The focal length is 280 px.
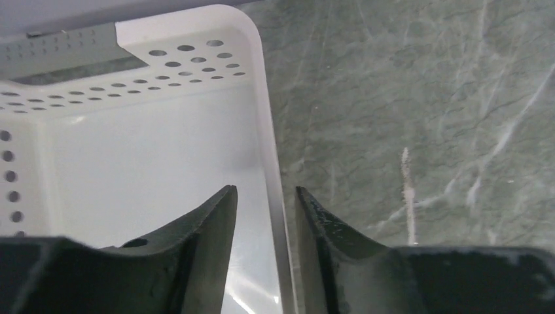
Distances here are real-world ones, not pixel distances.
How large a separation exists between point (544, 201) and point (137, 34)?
0.26 m

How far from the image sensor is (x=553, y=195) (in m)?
0.19

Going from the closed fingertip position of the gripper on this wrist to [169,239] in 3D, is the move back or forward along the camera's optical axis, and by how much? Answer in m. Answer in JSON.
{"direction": "back", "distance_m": 0.072}

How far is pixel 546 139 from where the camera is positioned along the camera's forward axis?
185mm

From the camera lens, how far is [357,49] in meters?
0.20

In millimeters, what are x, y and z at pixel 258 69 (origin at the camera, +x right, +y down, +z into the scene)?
(-8, -40, 125)

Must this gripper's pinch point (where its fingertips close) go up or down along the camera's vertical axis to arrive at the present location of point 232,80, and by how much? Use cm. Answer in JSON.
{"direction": "up", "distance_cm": 7.1}

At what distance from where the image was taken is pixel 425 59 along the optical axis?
0.627 ft

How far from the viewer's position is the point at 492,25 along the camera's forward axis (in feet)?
0.61

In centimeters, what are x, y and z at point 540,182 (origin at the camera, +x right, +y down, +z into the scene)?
(17.7, 1.6, 18.7)

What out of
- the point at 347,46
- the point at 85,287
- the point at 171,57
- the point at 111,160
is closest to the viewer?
the point at 85,287

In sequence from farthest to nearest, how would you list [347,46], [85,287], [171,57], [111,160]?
[111,160] > [347,46] > [171,57] > [85,287]

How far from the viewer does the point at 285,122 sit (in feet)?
0.67

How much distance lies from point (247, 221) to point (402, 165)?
11.7 cm

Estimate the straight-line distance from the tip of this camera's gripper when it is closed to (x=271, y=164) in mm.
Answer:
29

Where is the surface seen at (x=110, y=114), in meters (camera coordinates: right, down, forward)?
(-0.129, -0.035, 0.217)

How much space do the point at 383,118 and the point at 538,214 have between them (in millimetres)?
121

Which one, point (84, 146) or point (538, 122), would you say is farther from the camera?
point (84, 146)

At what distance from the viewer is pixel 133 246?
0.07 m

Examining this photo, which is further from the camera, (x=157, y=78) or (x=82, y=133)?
(x=82, y=133)

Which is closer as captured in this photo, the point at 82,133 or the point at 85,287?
the point at 85,287

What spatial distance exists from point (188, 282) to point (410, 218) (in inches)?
6.81

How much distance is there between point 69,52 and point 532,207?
29.0cm

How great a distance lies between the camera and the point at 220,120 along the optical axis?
0.21 m

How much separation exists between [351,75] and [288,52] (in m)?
0.05

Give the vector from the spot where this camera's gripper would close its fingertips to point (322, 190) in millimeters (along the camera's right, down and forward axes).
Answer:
(39, 5, 54)

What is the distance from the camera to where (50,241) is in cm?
3.4
